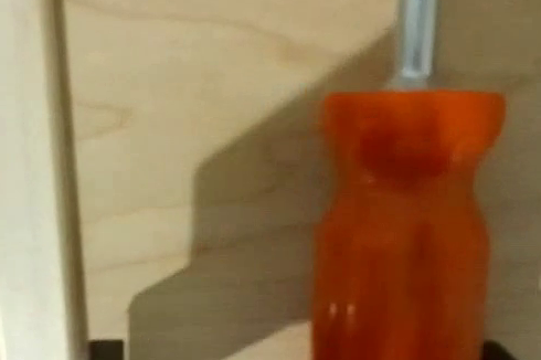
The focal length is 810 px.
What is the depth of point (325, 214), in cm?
15.5
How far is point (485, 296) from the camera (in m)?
0.15
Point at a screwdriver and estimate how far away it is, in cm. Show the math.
Location: (402, 254)
Endpoints: (321, 220), (484, 228)
Size in the image = √((484 - 321)² + (228 - 220)²) = 163 px
Physical size ≈ 2.7 cm
Depth = focal length · physical size / size in the image = 810 · 2.7 / 163 = 13.4 cm
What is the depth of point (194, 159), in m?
0.15
